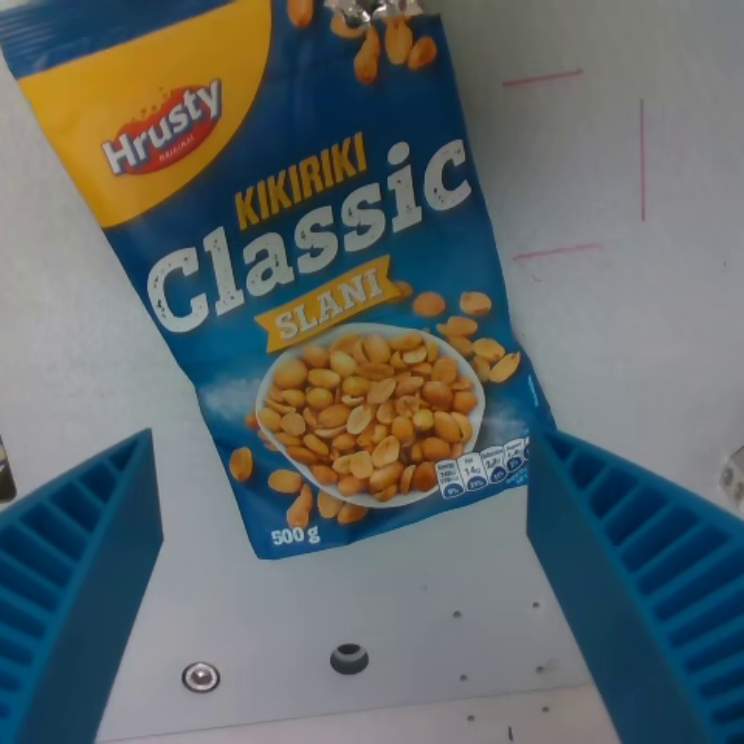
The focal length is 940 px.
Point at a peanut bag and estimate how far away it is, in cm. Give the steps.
Location: (298, 264)
Opposite edges: (135, 289), (477, 184)
Size in pixels = √((477 − 135)² + (289 − 184)²) = 358 px
True size ≈ 13.1 cm
Depth = focal length × true size ÷ size in pixels = 940 × 13.1 ÷ 358 = 34.4 cm
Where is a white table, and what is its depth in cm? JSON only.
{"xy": [670, 310], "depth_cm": 38.7}
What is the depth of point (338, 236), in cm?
33.2
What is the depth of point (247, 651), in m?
0.455
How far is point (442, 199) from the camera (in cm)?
32.5
